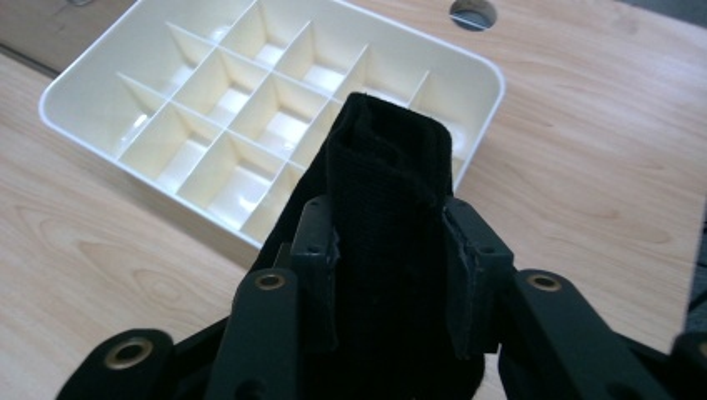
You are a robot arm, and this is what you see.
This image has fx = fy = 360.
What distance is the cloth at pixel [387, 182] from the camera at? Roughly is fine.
0.09 meters, roughly.
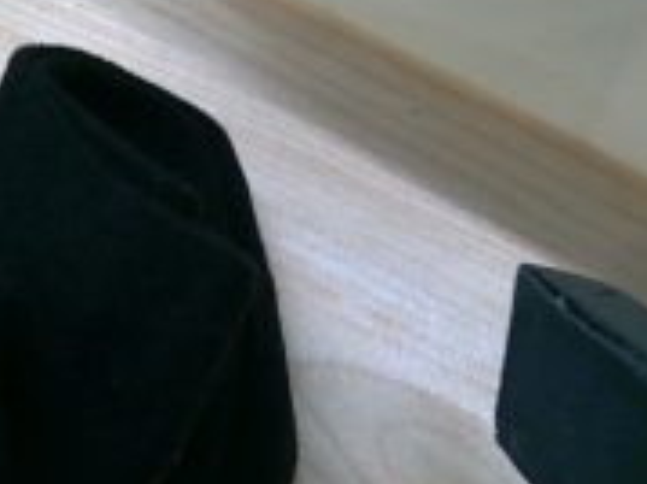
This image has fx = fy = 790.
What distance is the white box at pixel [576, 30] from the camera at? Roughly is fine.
0.13 meters, roughly.
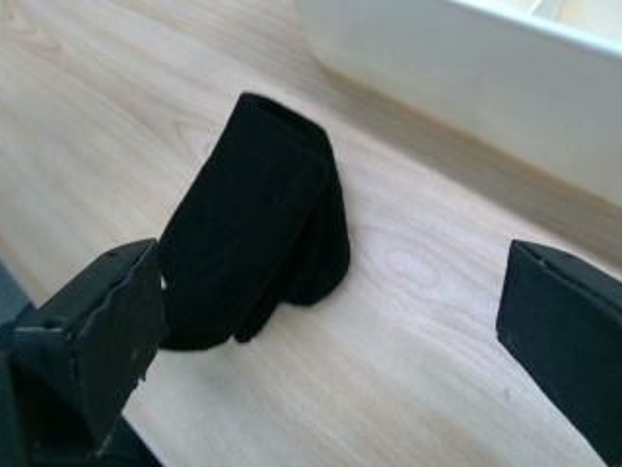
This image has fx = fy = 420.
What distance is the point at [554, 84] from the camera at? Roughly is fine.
0.14 meters, roughly.
